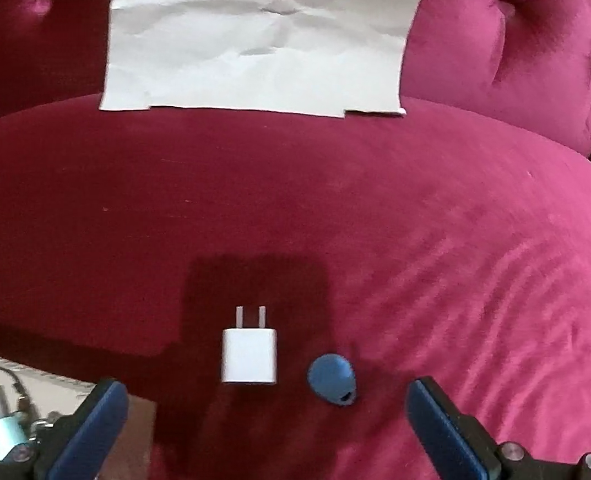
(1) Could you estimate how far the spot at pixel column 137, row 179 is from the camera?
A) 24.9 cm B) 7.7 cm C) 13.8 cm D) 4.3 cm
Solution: A
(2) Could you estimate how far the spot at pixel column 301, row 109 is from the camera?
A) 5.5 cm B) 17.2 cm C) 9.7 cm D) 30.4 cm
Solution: D
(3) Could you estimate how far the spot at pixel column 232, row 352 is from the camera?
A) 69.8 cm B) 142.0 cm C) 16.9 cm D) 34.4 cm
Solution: C
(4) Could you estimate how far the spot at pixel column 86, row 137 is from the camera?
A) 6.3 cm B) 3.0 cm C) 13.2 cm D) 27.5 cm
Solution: D
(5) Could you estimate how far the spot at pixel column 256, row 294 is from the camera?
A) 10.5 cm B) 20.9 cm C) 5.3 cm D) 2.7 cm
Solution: B
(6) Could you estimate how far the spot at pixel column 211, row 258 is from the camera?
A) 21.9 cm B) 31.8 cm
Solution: A
